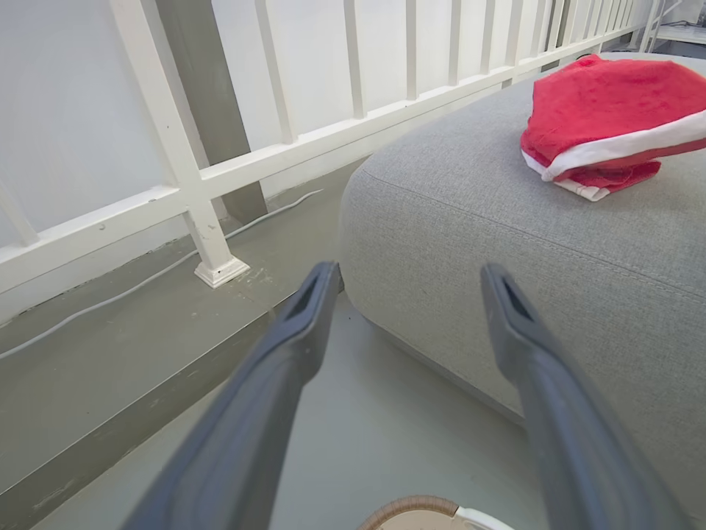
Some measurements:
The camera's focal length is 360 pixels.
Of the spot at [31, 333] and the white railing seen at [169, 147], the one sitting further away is the spot at [31, 333].
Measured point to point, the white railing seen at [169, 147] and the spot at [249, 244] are 0.26 m apart.
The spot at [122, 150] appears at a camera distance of 0.71 m.
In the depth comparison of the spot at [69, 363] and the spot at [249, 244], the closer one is the spot at [69, 363].
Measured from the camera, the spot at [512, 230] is 0.31 m away.
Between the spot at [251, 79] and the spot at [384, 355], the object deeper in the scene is the spot at [251, 79].
